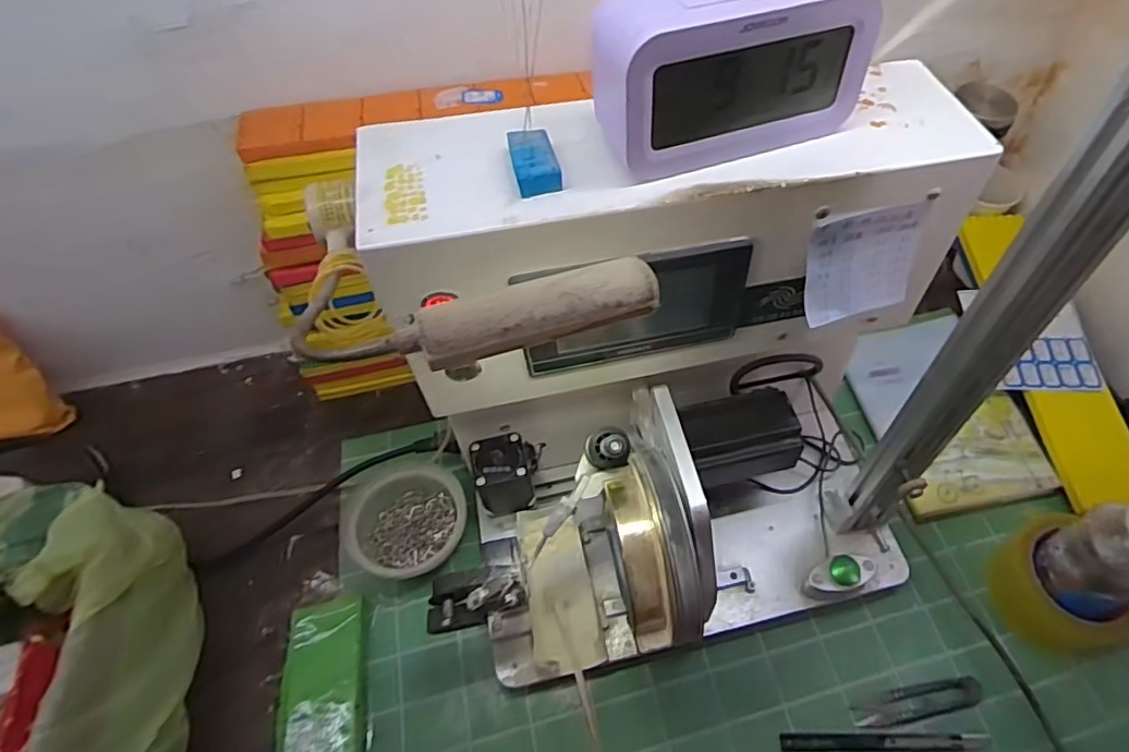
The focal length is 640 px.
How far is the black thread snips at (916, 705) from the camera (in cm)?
49.6
